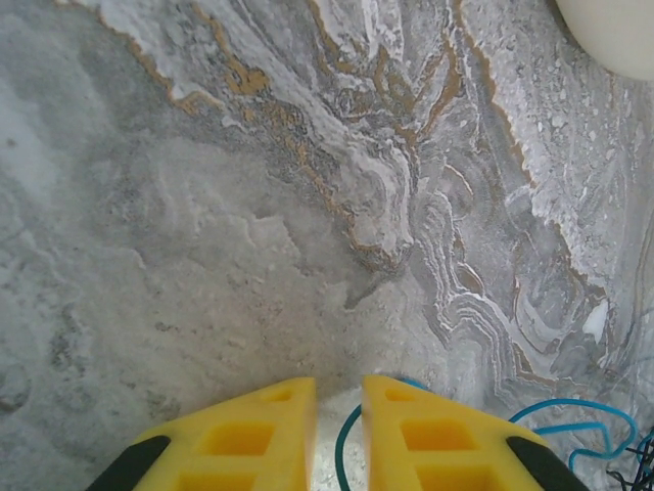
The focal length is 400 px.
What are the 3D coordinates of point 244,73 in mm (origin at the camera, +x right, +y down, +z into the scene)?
(-15, -29, 68)

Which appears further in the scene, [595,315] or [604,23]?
[595,315]

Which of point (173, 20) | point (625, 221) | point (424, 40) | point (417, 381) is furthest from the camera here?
point (625, 221)

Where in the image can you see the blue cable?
(340, 444)

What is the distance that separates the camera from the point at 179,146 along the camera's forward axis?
6.5 cm

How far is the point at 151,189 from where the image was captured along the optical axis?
65 millimetres

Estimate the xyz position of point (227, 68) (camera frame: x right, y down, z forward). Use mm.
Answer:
(-17, -30, 66)

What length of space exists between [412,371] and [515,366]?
0.174 feet

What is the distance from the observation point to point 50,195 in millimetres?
57

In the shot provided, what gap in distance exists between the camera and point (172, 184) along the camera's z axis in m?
0.066

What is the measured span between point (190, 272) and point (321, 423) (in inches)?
2.02

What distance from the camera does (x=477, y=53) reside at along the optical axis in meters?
0.096

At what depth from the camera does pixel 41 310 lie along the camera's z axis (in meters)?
0.060

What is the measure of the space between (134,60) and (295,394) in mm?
64

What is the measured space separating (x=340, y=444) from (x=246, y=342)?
0.043 metres

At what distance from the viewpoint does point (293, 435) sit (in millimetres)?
65

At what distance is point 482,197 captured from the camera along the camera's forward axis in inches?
4.31

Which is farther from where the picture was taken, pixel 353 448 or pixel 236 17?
pixel 353 448
